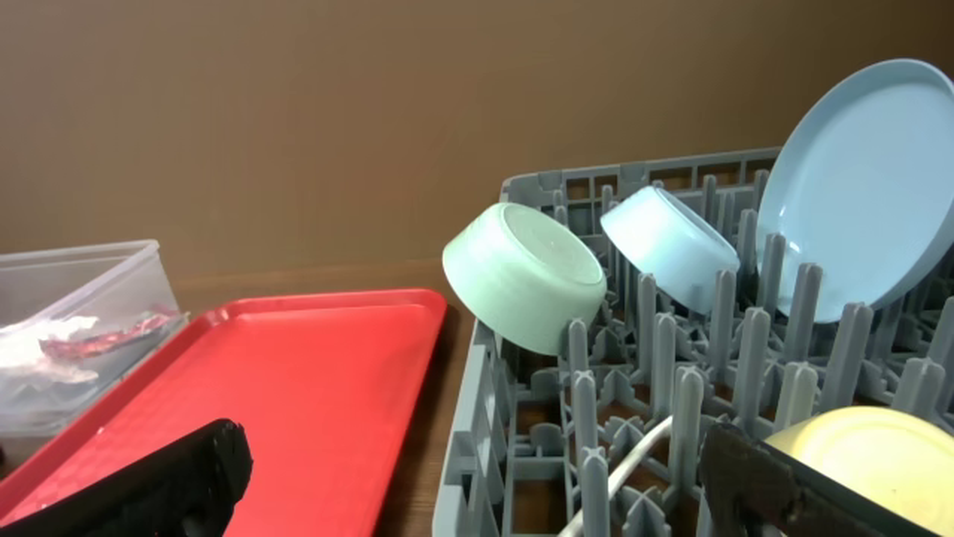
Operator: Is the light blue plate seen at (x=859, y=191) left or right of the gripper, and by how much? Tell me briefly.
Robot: Roughly 11.4 inches right.
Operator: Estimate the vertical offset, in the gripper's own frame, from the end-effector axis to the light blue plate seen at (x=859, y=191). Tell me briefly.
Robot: You'd move 1.0 inches down.
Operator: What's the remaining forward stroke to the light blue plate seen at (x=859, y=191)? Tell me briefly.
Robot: Around 11.1 inches to go.
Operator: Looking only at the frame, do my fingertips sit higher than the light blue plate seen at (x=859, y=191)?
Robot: No.
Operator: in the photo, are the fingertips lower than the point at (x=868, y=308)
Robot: Yes.
